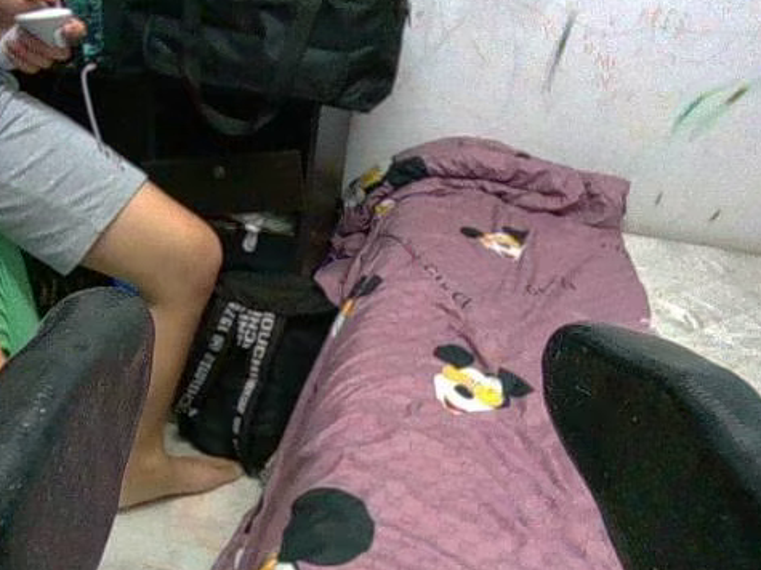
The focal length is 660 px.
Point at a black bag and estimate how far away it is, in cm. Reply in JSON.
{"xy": [221, 15], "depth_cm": 100.9}
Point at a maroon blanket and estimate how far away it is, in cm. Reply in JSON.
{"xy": [425, 543], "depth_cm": 58.2}
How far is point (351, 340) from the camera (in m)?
0.910
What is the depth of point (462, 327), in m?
0.929
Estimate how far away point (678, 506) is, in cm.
7.2
